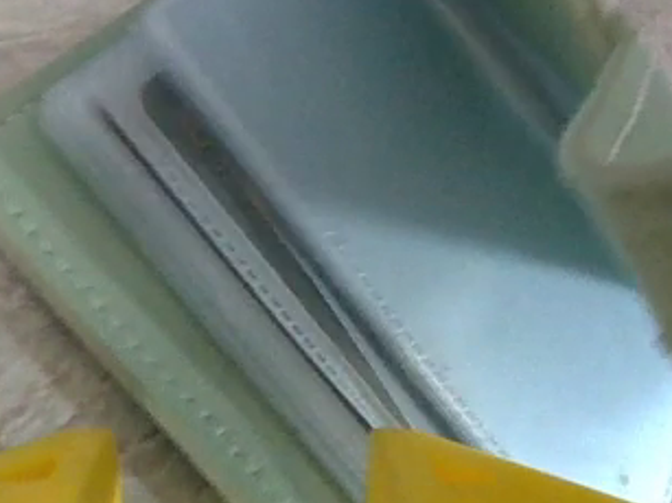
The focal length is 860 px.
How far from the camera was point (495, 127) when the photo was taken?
125 millimetres

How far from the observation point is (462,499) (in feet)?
0.253

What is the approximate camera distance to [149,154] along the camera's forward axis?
9.8 centimetres

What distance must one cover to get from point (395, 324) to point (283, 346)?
0.047 ft

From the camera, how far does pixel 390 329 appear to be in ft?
0.353

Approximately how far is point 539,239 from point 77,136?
6.6 centimetres

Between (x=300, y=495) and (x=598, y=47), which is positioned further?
(x=300, y=495)

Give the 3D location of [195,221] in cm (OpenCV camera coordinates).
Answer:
(-1.6, -0.3, 10.0)

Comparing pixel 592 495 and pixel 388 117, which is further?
pixel 388 117

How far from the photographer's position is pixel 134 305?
0.341ft

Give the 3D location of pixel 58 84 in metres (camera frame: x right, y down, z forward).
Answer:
(-0.034, -0.020, 0.100)

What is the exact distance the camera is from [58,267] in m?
0.102

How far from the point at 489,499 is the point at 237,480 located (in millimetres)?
39

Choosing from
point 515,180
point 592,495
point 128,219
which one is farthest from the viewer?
point 515,180

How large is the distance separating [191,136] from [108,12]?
0.101 ft

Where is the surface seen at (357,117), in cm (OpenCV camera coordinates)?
(0.3, -1.8, 11.2)

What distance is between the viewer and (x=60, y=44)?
11.1 cm

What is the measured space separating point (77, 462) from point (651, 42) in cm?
16.5

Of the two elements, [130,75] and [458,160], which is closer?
[130,75]

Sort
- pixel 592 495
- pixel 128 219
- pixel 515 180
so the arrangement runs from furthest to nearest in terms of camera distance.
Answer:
pixel 515 180 → pixel 128 219 → pixel 592 495

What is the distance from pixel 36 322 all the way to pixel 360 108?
49mm

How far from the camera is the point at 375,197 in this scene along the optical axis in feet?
0.362

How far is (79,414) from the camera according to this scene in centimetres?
10.2
